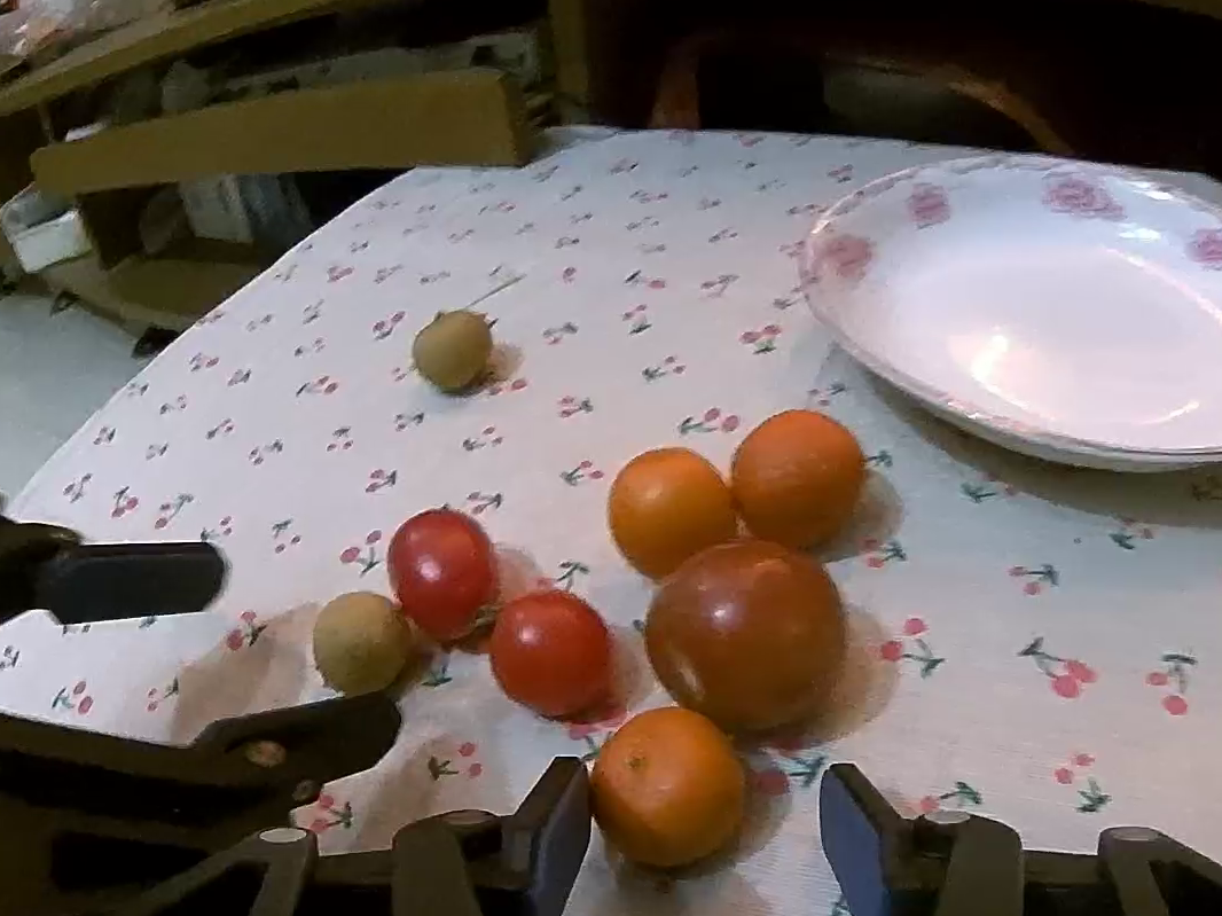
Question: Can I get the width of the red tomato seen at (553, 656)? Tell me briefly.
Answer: I'd estimate 0.027 m.

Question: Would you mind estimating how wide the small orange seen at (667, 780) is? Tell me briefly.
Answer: 0.029 m, roughly.

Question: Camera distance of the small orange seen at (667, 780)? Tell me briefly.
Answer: 0.149 m.

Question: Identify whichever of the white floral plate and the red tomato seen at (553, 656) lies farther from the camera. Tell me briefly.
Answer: the white floral plate

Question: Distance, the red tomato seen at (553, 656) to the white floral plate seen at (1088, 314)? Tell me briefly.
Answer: Roughly 0.209 m.

